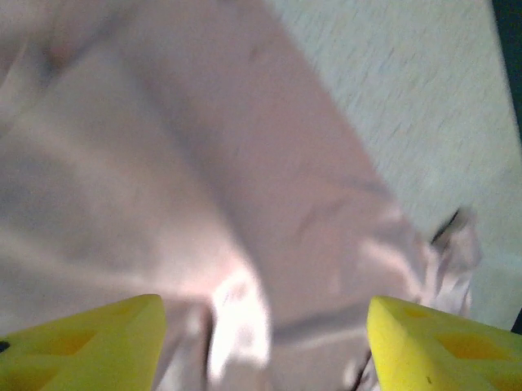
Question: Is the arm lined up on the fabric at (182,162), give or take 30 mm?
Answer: no

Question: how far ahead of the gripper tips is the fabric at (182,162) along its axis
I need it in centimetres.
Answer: 10.0

